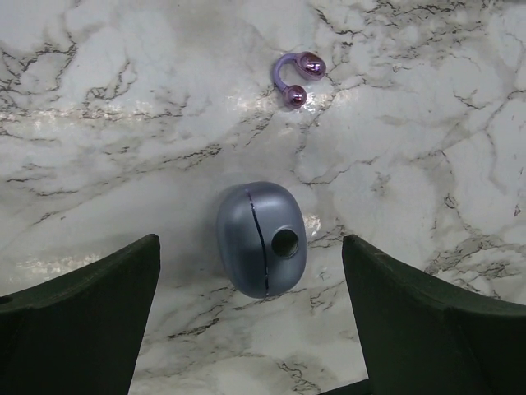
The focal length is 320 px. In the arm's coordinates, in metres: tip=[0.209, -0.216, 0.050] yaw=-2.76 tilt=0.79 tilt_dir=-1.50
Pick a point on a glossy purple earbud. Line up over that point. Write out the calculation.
Glossy purple earbud: at (309, 65)
Where the gripper would land: (245, 236)
Offset right in the picture ≈ 0.038 m
Offset up in the picture ≈ 0.087 m
Picture right, in the arm's axes = (cos(yaw), sin(yaw)) = (cos(-2.76), sin(-2.76)) = (-0.928, -0.372)
Picture up, in the arm's axes = (-sin(yaw), cos(yaw)) = (0.372, -0.928)
Move = offset right × picture right + offset up × picture up = 0.038 × (-0.928, -0.372) + 0.087 × (0.372, -0.928) = (-0.003, -0.095) m
Goal = tip + move = (0.209, -0.216) + (-0.003, -0.095) = (0.206, -0.311) m
Length of the move = √((-0.003)² + (-0.095)²) = 0.095 m
Lined up already (within 0.02 m)? 0.095 ≥ 0.02, so no
